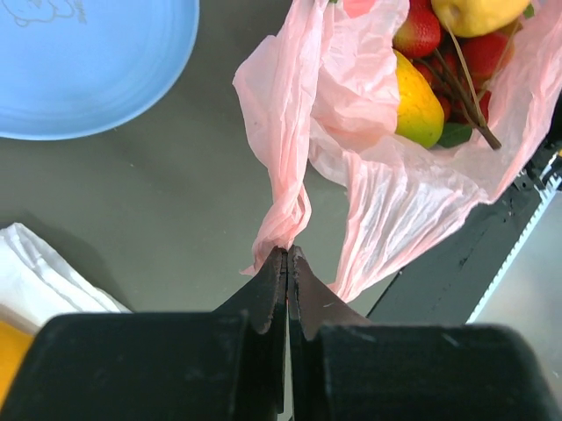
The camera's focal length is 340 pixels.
Give me the range from the camera to the point at (19, 283). A rough figure will do.
Answer: About 20 centimetres from the camera.
Give me the range from the camera to the point at (25, 313). A rough figure will do.
Answer: About 20 centimetres from the camera.
Give me the range from the camera to the point at (540, 245). A rough figure will do.
Answer: About 45 centimetres from the camera.
Give me the range from the camera to the point at (361, 32). A rough figure will do.
Answer: About 19 centimetres from the camera.
Give me the range from the camera to the point at (491, 240). A rough figure will do.
Answer: About 41 centimetres from the camera.
